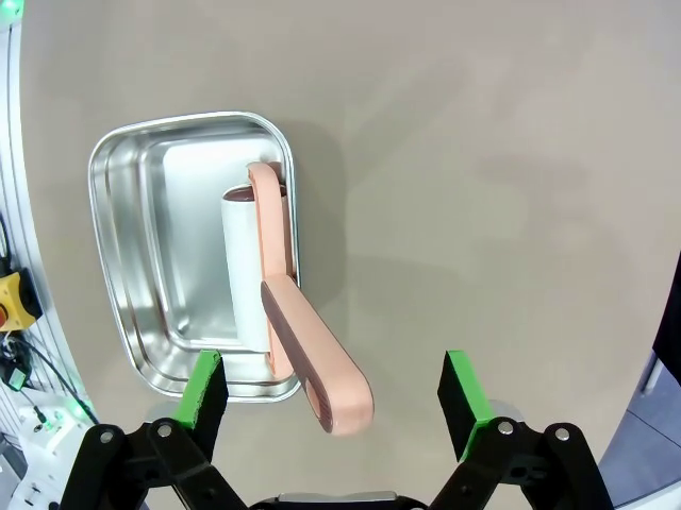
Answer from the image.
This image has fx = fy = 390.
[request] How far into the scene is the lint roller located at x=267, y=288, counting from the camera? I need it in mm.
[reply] The lint roller located at x=267, y=288 lies at roughly 195 millimeters from the camera.
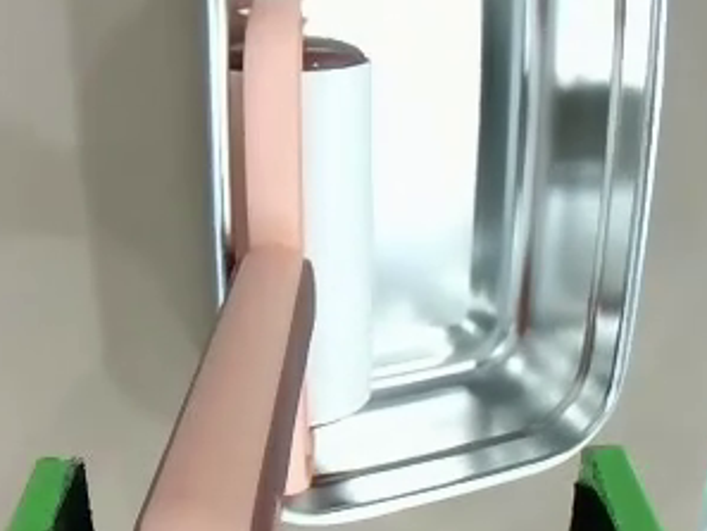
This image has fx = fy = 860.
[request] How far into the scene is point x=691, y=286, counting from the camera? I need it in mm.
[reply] Point x=691, y=286 lies at roughly 344 millimeters from the camera.
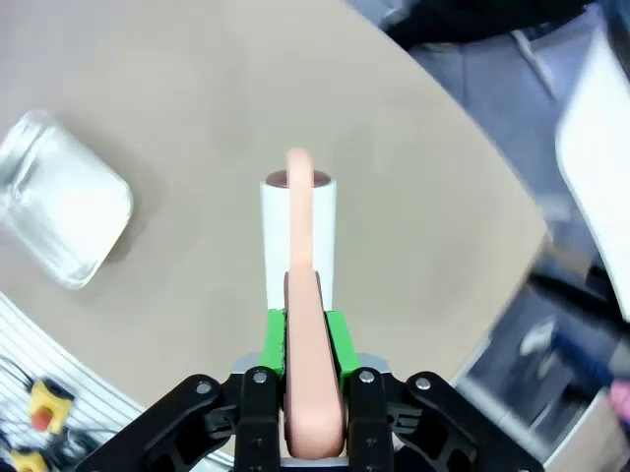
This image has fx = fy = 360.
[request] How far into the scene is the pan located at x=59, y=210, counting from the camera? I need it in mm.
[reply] The pan located at x=59, y=210 lies at roughly 352 millimeters from the camera.
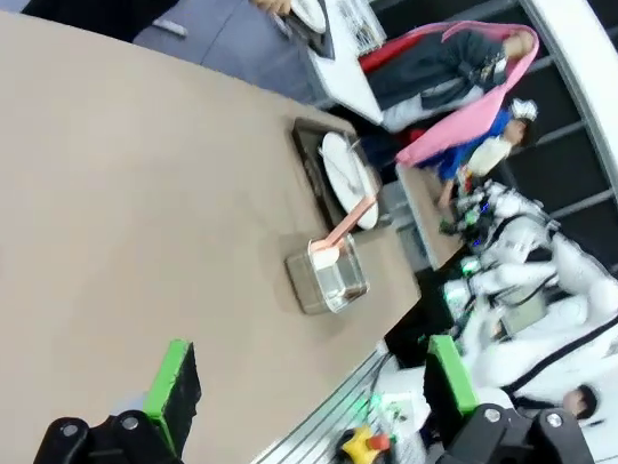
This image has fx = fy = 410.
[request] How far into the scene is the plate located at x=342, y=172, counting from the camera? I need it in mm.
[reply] The plate located at x=342, y=172 lies at roughly 1015 millimeters from the camera.
